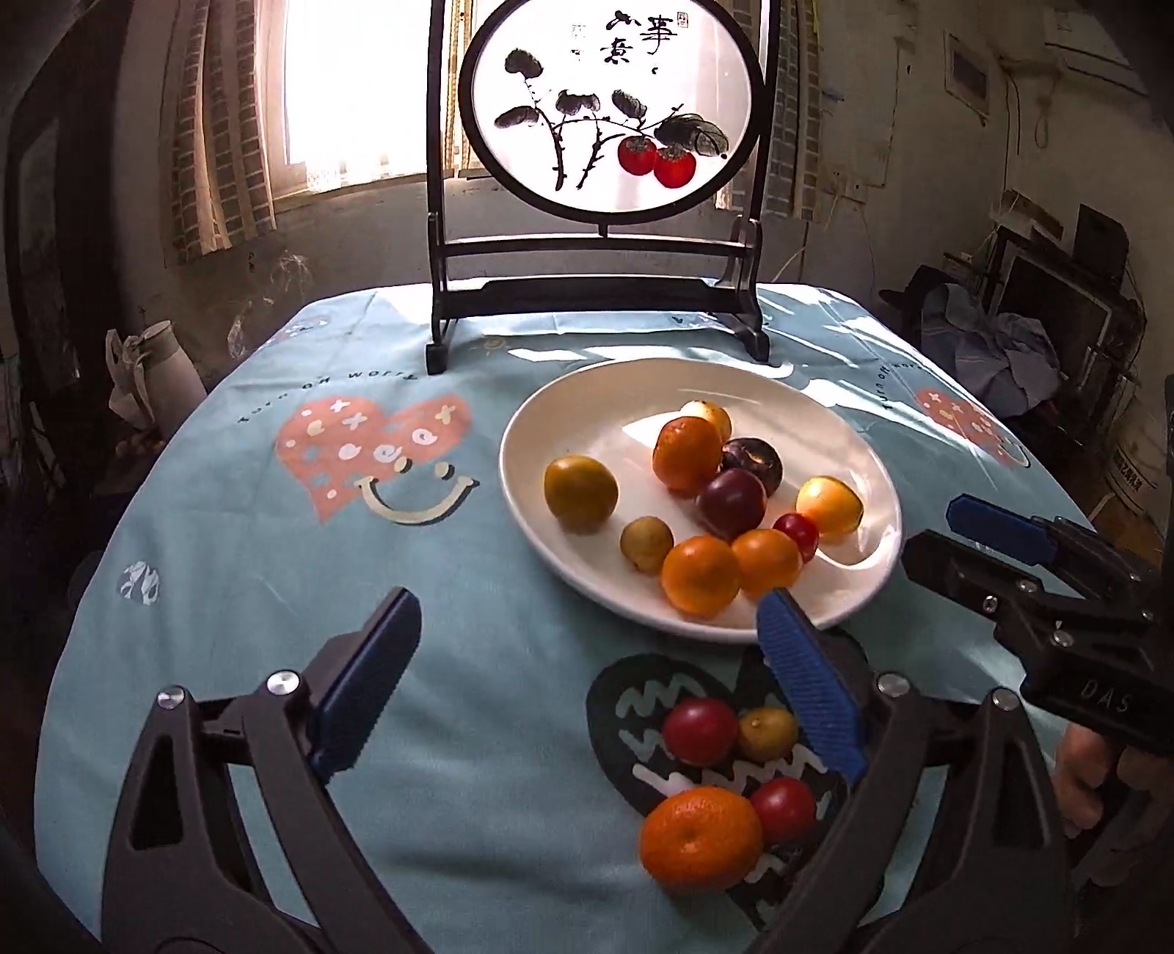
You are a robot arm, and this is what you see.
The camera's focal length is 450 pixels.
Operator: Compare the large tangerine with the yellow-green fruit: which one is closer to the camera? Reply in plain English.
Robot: Comparing the large tangerine with the yellow-green fruit, the nearer to the camera is the large tangerine.
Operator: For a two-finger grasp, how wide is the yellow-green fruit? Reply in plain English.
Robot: To fit around the yellow-green fruit, the fingers should spread 1.5 inches.
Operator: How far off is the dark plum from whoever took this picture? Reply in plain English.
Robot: The dark plum has a depth from the camera of 9.3 inches.
